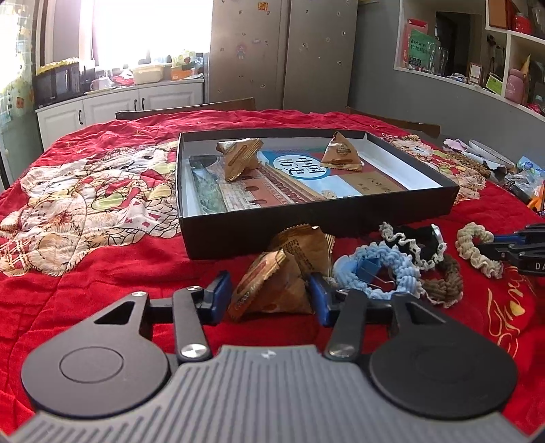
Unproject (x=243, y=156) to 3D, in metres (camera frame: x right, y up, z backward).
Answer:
(-0.030, 0.068, -0.281)

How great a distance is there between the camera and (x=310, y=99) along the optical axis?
1466 millimetres

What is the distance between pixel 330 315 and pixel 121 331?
77mm

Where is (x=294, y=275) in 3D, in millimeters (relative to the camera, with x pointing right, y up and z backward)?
(14, -33, -137)

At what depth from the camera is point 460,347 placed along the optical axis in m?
0.050

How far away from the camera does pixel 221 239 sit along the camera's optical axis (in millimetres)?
182

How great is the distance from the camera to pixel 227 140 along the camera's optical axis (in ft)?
1.170

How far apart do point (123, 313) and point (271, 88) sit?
151.8cm

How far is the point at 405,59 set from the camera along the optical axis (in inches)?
41.77

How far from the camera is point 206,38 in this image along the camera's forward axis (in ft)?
3.911

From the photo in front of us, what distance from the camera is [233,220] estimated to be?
17.7cm

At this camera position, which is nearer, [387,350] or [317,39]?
[387,350]

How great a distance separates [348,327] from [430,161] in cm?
52.4

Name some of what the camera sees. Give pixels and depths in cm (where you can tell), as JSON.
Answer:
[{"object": "brown triangular snack packet", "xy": [269, 290], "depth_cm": 13.6}, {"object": "shallow black box", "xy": [307, 218]}, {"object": "blue scrunchie", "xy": [392, 269], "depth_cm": 16.9}]

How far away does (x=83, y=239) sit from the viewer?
192mm

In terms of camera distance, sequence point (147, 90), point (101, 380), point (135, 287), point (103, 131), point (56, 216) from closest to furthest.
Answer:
point (101, 380) < point (135, 287) < point (56, 216) < point (103, 131) < point (147, 90)

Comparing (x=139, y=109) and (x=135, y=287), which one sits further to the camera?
(x=139, y=109)

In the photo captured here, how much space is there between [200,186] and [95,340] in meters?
0.228
